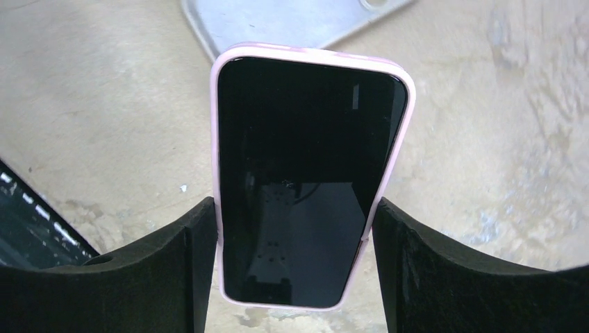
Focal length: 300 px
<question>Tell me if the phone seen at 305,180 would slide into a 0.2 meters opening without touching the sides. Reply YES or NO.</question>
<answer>YES</answer>
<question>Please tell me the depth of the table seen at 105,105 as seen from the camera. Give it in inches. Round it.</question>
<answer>It's about 9 inches away.</answer>
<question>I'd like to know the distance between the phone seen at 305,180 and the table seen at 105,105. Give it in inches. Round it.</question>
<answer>Best guess: 7 inches.</answer>
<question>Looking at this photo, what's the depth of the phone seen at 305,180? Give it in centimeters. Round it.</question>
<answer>Somewhere near 12 centimeters.</answer>
